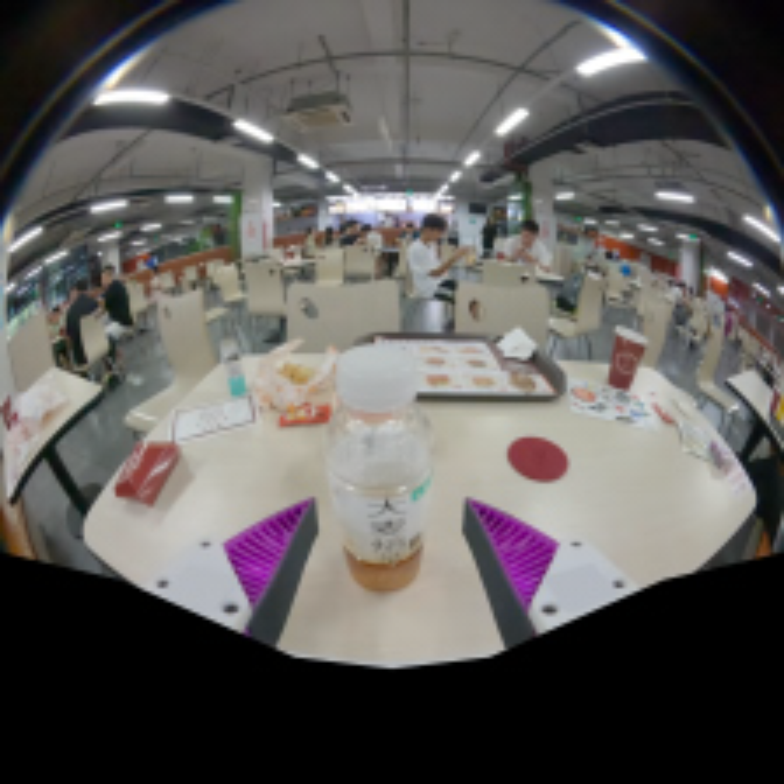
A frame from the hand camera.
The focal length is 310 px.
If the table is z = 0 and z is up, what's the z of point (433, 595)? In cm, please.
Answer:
Around 0.0 cm.
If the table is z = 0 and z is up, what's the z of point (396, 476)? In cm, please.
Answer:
Around 15.2 cm.
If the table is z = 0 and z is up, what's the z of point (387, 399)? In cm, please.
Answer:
Around 19.3 cm.
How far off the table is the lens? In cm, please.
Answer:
Around 26.8 cm.
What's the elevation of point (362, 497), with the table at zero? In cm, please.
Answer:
Around 13.8 cm.
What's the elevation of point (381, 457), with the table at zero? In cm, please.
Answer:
Around 16.2 cm.
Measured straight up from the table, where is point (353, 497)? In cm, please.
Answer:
Around 13.6 cm.
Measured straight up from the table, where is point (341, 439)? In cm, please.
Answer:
Around 16.7 cm.
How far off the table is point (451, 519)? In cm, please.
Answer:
Around 0.0 cm.
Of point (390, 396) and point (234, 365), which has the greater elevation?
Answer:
Point (390, 396).
